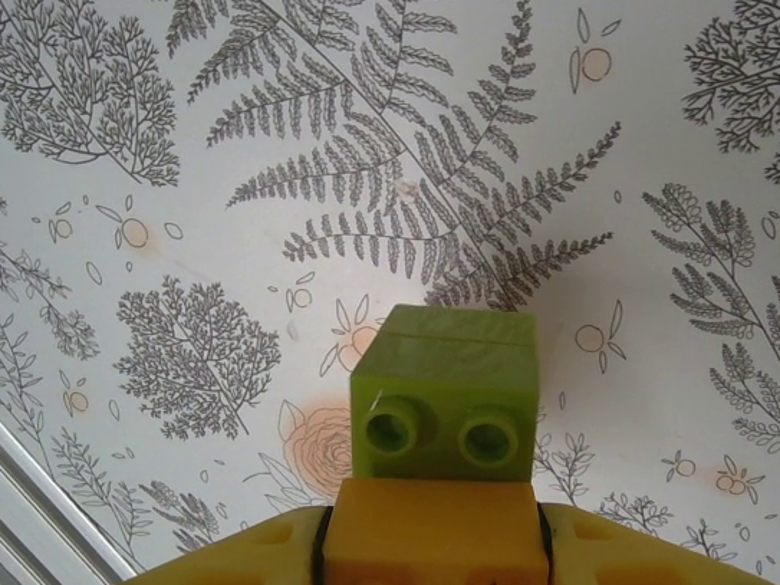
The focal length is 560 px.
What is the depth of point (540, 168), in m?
0.150
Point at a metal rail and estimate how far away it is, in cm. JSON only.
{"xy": [17, 509], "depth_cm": 22.9}
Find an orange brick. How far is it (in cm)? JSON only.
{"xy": [434, 559], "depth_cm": 7.7}
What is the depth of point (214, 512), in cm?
21.1
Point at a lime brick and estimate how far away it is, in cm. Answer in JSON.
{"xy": [448, 394], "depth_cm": 9.2}
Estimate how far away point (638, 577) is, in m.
0.071
